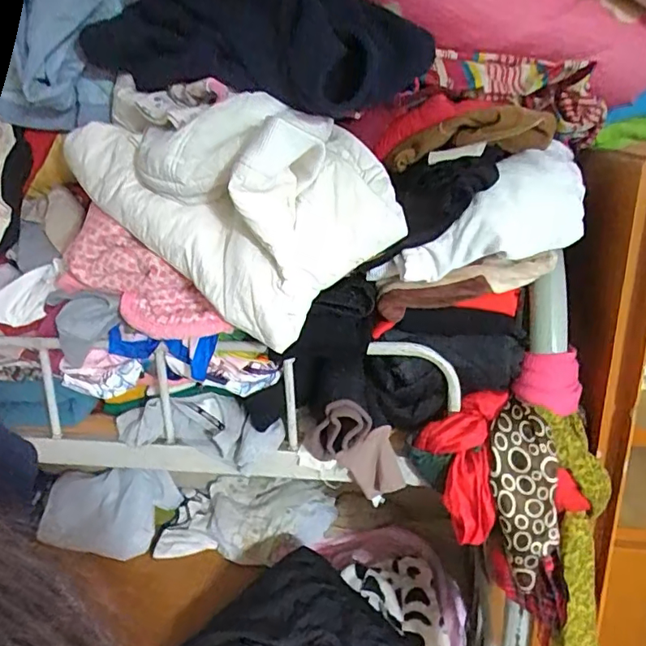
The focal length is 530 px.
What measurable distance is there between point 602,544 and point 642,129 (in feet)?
2.155

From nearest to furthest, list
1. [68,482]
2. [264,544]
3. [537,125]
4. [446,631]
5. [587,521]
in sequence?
1. [537,125]
2. [587,521]
3. [446,631]
4. [264,544]
5. [68,482]

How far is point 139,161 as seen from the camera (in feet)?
2.537

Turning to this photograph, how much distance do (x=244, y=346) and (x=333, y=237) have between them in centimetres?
22.4

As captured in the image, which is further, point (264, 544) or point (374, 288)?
point (264, 544)

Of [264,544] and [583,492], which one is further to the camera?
[264,544]

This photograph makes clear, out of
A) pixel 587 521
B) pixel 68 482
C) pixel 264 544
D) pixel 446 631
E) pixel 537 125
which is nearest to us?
pixel 537 125

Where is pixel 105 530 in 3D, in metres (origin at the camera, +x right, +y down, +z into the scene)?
(-0.786, 0.748, 1.905)

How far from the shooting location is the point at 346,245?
710mm

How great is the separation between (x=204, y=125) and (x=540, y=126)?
429 mm

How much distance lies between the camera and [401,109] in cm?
76.0

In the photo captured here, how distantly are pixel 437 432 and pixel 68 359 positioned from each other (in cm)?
59.9

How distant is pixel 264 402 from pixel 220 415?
0.081 metres

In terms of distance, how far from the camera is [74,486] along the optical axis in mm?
1932

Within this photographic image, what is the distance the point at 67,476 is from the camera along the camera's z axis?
195.0cm

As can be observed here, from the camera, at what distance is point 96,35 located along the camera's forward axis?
2.659 feet

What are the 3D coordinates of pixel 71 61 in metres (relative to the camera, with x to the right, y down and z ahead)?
(-0.368, -0.384, 0.776)

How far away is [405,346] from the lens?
753 mm

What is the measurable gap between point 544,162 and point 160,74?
577mm

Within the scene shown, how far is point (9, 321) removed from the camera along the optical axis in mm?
938

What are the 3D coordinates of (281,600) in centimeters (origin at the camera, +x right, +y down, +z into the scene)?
(-11.1, 73.9, 140.5)

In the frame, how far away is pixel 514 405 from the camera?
0.713 meters
